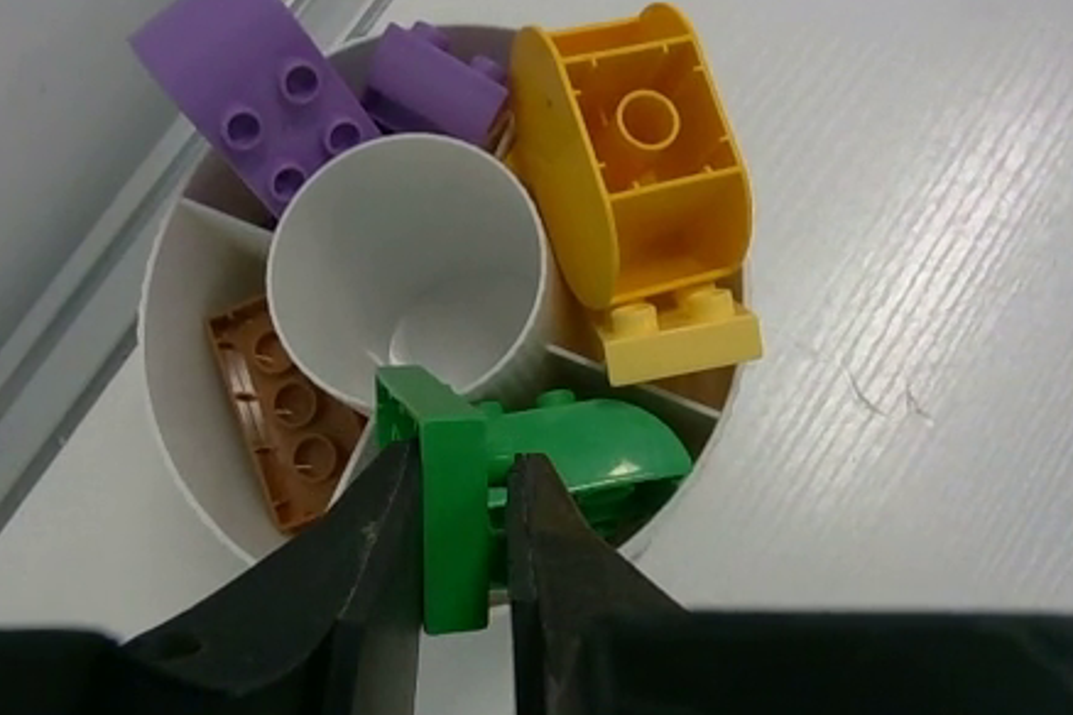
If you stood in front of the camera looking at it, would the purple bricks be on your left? No
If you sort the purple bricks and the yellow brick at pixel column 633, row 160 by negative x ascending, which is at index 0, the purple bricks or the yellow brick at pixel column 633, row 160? The yellow brick
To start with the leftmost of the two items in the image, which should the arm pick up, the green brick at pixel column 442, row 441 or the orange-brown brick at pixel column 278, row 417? The orange-brown brick
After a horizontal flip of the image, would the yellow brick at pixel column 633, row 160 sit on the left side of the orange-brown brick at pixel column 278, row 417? Yes
